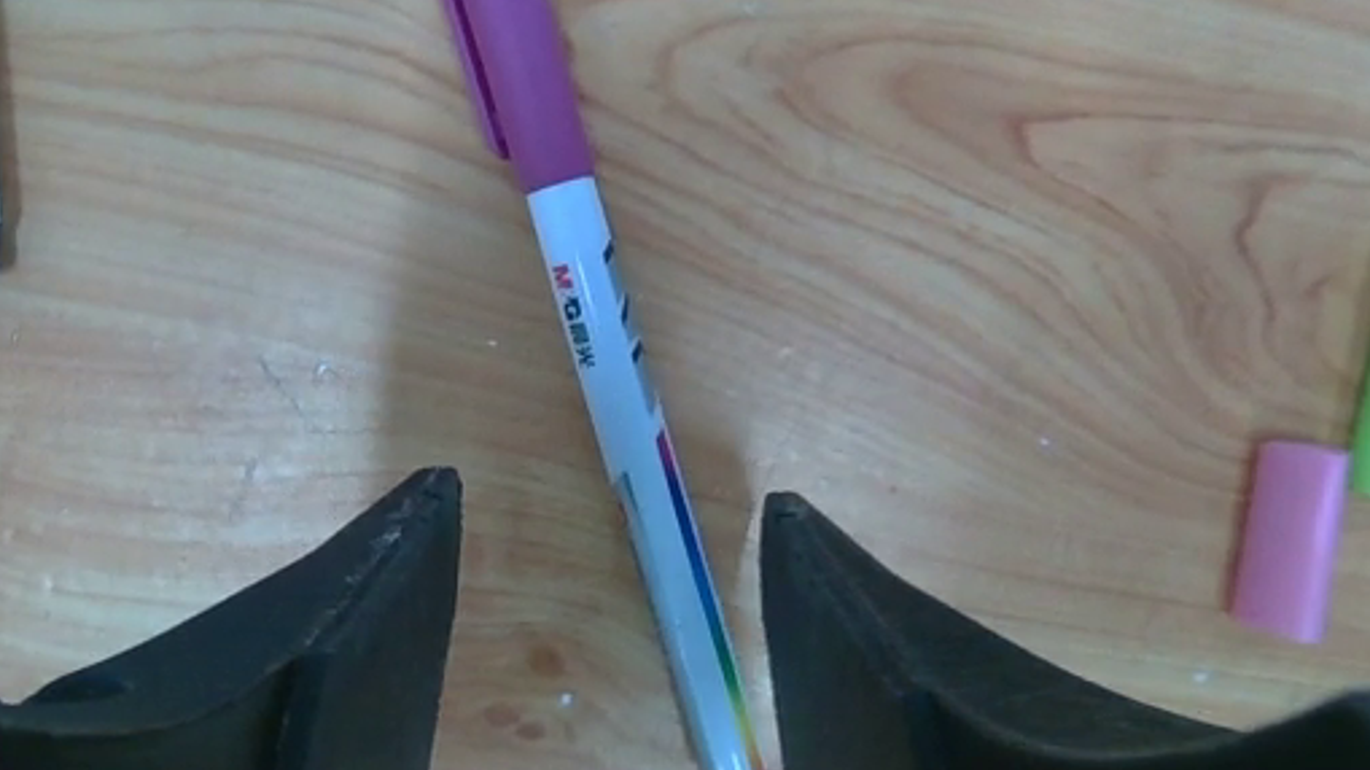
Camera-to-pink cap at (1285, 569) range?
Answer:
approx. 163 mm
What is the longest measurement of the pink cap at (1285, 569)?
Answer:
approx. 30 mm
